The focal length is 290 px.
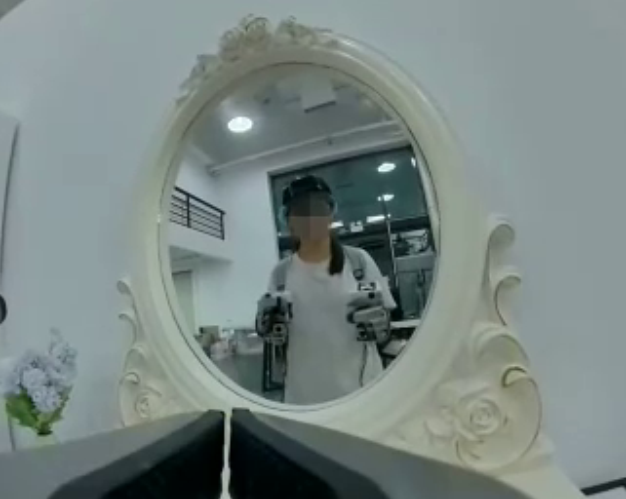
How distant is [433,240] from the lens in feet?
1.339

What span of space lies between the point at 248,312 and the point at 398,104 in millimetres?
388

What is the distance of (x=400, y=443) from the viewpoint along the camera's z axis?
0.350m

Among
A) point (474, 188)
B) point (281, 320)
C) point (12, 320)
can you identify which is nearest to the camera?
point (474, 188)

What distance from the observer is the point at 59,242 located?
565 mm

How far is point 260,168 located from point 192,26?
41.6 cm

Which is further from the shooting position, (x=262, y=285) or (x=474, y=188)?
(x=262, y=285)

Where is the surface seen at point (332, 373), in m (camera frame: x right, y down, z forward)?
(0.032, 0.173, 0.402)

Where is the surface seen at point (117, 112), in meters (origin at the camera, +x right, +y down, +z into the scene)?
(-0.447, -0.343, 0.572)

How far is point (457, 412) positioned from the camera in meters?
0.339

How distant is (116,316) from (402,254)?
528 millimetres

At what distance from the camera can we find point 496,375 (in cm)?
34.1

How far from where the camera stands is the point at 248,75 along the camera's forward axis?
19.40 inches

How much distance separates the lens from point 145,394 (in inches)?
16.23

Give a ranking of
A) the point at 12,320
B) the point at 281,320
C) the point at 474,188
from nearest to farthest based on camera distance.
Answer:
the point at 474,188 < the point at 281,320 < the point at 12,320

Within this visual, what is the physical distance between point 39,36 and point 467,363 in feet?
6.321

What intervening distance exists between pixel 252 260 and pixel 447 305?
0.955 feet

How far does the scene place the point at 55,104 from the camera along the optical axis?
0.677 m

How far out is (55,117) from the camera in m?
0.660

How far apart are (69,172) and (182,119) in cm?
40.7

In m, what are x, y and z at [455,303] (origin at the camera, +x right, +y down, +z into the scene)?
(0.178, 0.064, 0.363)
